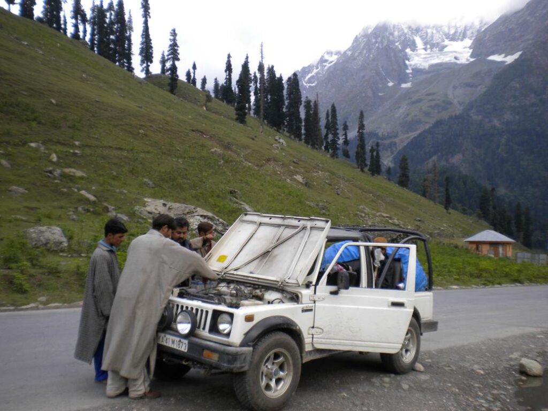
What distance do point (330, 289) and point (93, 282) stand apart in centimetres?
280

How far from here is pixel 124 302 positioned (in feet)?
16.1

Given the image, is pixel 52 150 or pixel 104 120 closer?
pixel 52 150

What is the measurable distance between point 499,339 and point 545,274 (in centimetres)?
2525

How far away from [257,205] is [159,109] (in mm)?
21466

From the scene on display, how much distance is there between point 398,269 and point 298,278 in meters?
1.98

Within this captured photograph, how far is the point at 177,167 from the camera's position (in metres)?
32.4

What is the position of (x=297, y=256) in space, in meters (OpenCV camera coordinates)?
(0.30, 0.64, 5.77)

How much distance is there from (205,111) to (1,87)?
3477 centimetres

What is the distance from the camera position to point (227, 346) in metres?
4.54

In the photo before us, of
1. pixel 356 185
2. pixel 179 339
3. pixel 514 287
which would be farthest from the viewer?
pixel 356 185

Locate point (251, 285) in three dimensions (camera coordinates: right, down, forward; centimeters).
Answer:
(-28, 101, 574)

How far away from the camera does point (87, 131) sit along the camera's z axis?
31703mm

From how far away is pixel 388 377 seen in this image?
21.1 ft

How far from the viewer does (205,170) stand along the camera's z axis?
3438cm

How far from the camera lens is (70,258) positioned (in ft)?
48.5

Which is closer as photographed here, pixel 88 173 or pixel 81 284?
pixel 81 284

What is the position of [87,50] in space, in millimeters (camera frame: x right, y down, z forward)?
(-28069, -23317, 68438)

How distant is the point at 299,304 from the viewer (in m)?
5.25

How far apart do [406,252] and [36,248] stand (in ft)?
41.6

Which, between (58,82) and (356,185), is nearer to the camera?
(58,82)

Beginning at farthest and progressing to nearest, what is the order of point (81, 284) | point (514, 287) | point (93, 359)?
point (514, 287)
point (81, 284)
point (93, 359)

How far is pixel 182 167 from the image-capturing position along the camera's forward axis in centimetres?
3278
